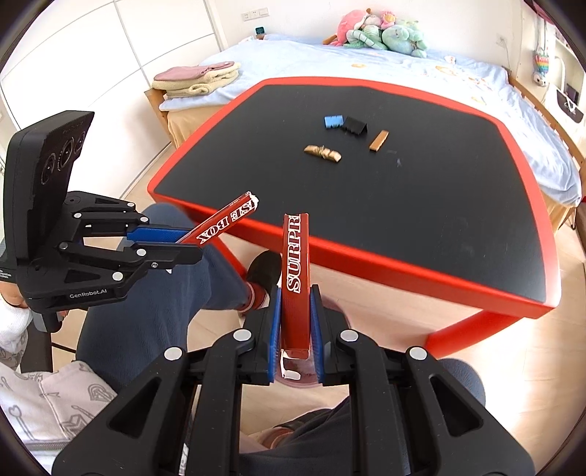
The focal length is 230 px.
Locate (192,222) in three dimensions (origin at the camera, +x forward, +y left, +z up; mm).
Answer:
(320, 152, 23)

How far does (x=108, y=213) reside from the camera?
136mm

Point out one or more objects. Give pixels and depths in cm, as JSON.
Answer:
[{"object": "shoe", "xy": [262, 273], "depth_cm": 68.8}]

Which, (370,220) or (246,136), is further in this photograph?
(246,136)

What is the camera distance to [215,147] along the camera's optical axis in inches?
15.10

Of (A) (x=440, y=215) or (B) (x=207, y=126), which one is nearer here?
(A) (x=440, y=215)

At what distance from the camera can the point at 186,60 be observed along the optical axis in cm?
120.8

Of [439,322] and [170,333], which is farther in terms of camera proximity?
[439,322]

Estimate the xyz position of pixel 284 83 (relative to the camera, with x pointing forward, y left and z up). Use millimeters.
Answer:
(522, 23, 431)

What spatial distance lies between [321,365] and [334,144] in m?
0.323

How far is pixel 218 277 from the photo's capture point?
366 mm

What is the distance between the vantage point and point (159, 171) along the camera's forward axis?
15.24 inches

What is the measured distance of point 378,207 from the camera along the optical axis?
0.249 meters

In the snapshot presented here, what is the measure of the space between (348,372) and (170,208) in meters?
0.309

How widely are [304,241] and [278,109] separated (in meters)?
0.410

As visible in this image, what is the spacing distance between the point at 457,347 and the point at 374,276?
401mm

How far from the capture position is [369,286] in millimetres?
662

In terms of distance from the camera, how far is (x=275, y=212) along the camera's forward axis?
0.886 ft
